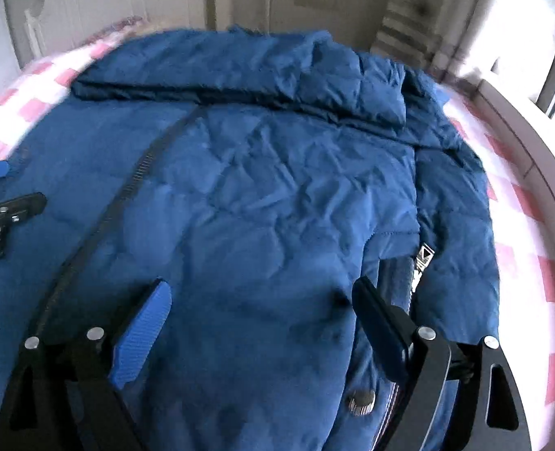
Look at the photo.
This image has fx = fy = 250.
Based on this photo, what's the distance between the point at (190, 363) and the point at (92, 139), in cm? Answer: 21.3 centimeters
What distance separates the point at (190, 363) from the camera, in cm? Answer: 9.8 centimeters
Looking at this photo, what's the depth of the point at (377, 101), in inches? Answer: 7.5 inches
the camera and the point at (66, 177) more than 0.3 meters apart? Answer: no
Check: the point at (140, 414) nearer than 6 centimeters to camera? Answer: no
